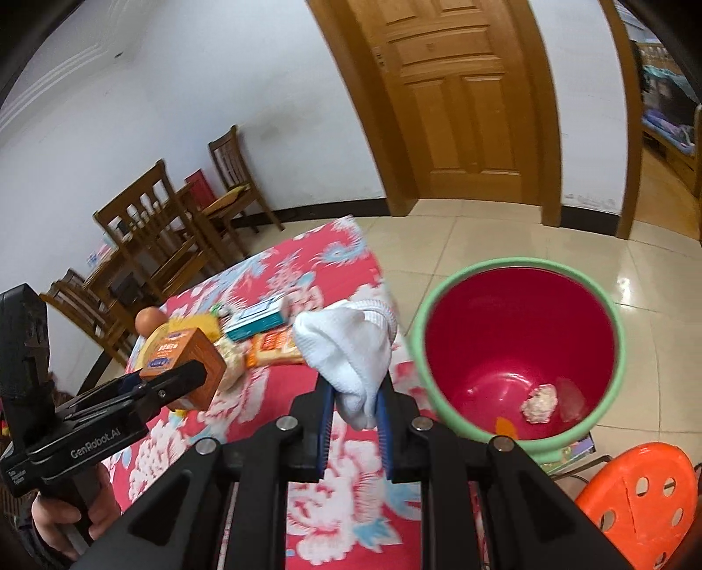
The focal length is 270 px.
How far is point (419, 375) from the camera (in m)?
0.23
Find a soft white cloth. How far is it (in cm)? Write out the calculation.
Location: (345, 341)
Edges: (300, 349), (387, 369)
Apparent size = √((387 − 300)² + (369 − 349)²) = 89 px
Physical size ≈ 3.5 cm
Distance from the camera = focal length × physical size ÷ apparent size = 270 × 3.5 ÷ 89 = 10.6 cm
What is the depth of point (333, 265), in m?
0.40
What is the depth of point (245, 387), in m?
0.29
